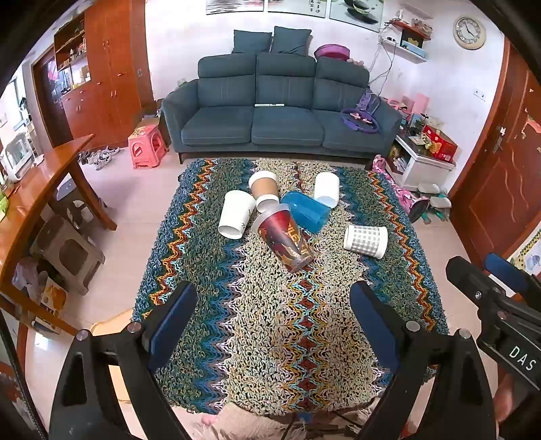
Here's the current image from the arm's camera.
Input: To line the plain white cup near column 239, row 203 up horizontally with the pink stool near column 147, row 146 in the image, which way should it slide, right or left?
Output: left
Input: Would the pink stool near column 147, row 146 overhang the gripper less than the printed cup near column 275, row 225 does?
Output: no
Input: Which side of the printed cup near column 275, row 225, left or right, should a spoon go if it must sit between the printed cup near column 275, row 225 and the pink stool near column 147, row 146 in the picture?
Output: left
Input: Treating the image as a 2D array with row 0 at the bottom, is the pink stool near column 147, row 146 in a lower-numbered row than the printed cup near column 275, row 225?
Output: no
